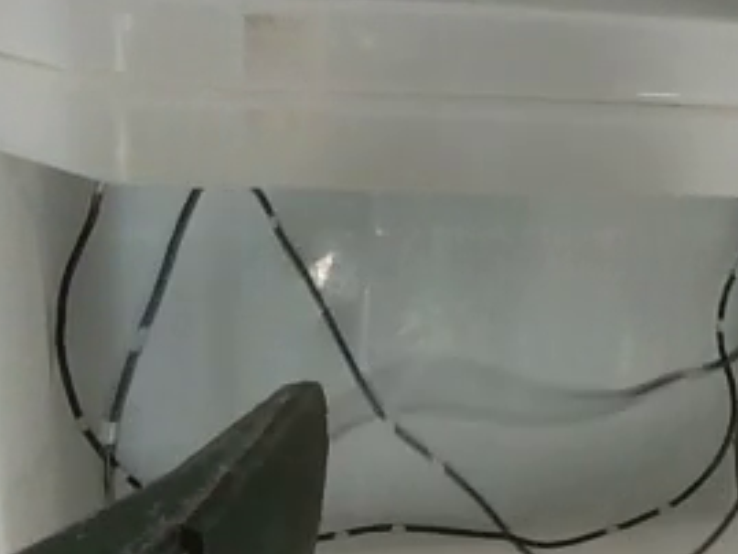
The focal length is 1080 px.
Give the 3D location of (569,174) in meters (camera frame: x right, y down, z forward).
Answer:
(0.024, -0.012, 0.126)

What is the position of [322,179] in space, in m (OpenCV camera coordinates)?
(-0.005, -0.011, 0.122)

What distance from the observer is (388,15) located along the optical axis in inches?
4.62

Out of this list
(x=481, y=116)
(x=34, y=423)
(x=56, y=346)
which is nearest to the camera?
(x=481, y=116)

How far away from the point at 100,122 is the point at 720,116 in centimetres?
7.2

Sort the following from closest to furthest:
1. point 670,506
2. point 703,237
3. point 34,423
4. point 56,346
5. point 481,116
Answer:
point 481,116 → point 34,423 → point 56,346 → point 703,237 → point 670,506

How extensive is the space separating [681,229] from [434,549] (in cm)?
8.5

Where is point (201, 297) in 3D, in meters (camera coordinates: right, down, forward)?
(-0.030, 0.004, 0.206)

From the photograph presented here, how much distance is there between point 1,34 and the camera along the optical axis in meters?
0.127

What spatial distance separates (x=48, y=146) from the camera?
0.126 m

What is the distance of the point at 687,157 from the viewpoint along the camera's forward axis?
12.8 centimetres

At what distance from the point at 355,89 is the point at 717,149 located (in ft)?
0.150

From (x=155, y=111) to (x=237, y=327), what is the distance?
9.5cm

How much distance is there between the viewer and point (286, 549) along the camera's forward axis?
13.3 cm

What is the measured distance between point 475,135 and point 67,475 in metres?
0.109

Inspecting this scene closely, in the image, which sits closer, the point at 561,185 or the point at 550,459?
the point at 561,185

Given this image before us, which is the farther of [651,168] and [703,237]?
[703,237]

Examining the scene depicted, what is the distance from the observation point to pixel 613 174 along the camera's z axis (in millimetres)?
127

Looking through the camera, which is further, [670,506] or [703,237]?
[670,506]

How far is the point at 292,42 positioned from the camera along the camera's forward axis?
0.383 ft

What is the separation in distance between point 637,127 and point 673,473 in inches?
5.23

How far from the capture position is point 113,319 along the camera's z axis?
0.205 meters

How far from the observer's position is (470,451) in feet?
0.743
